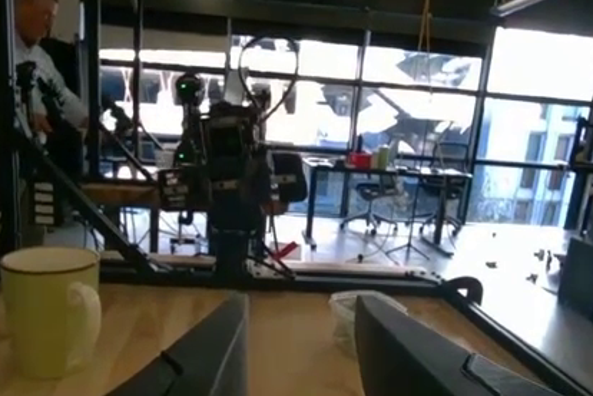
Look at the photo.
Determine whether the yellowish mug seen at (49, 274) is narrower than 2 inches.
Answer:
No
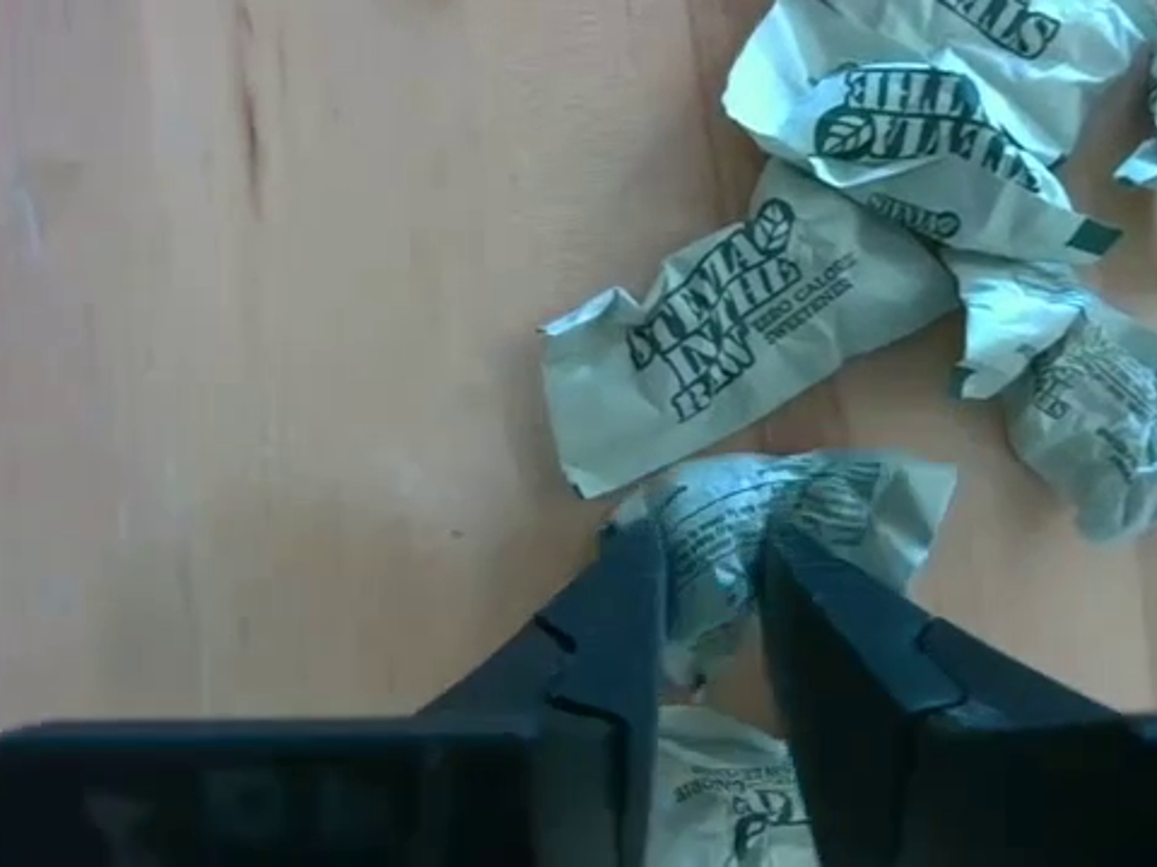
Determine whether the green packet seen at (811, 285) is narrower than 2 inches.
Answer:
Yes
